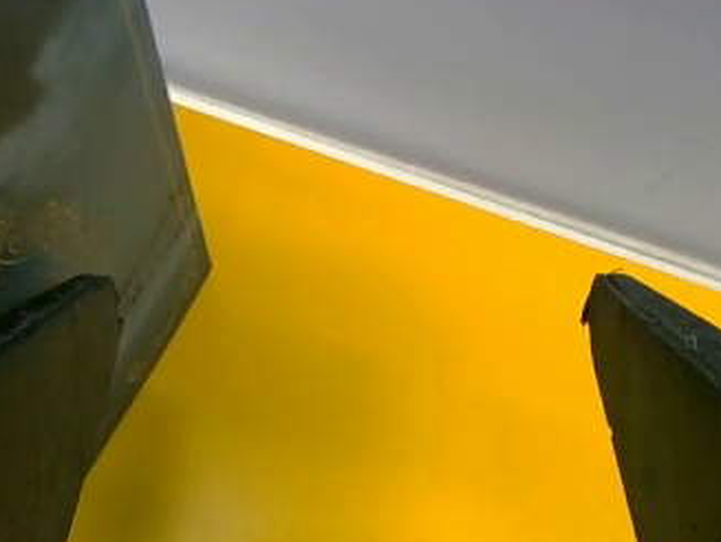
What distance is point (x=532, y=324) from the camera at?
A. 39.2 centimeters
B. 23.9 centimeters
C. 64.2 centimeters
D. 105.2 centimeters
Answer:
B
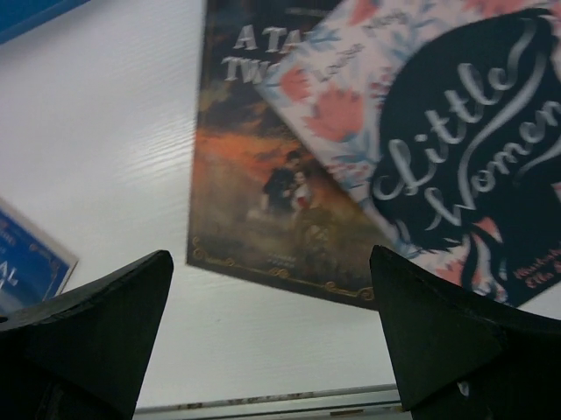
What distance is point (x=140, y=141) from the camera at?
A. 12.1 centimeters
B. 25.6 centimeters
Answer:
B
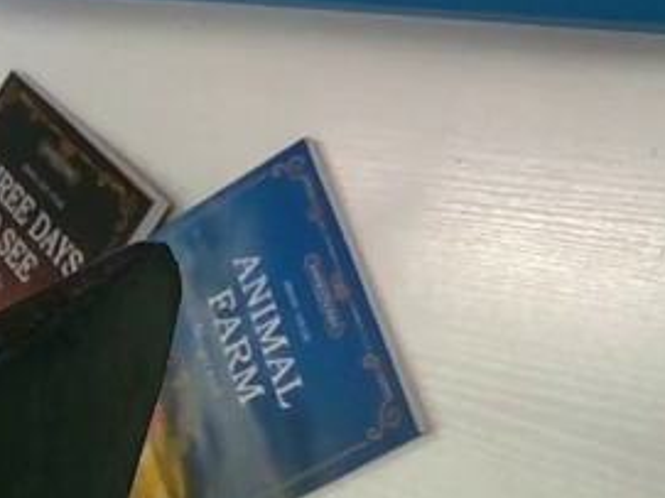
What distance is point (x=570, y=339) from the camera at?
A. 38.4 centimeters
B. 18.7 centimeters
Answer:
A
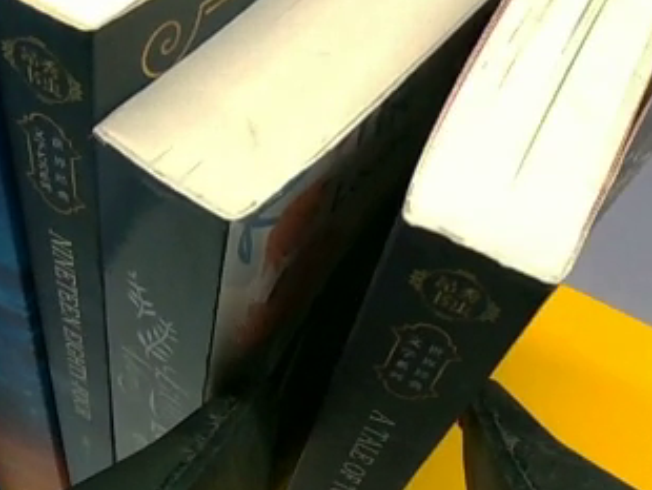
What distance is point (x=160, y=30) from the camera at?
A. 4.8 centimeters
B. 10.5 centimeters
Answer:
B
